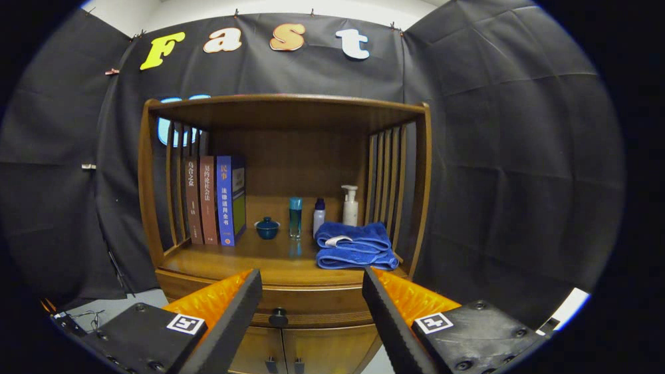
Need depth of the spot at (334,250) from the camera. Tell me briefly. Estimated at 44.0 centimetres.
The spot at (481,123) closer than 32 centimetres to the lens? Yes or no? No.
At what distance from the camera does the spot at (312,52) appear? Tell me briefly. Around 97.0 centimetres.
